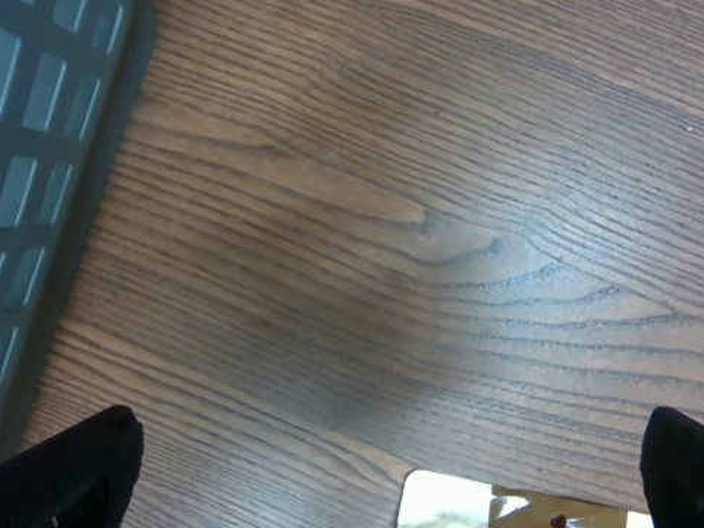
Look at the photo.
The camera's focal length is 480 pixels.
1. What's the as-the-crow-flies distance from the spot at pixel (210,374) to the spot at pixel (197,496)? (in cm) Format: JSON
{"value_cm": 6.7}
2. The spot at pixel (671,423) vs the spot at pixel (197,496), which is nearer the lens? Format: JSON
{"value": "spot at pixel (671,423)"}
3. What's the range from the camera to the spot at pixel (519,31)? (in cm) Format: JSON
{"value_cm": 22.4}
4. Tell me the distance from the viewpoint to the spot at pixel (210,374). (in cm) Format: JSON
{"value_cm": 25.2}
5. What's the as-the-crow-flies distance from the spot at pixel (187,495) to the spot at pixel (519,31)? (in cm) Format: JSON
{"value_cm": 29.1}
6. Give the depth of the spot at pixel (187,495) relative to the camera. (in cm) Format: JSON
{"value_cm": 25.8}
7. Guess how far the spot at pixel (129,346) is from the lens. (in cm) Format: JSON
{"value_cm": 25.7}
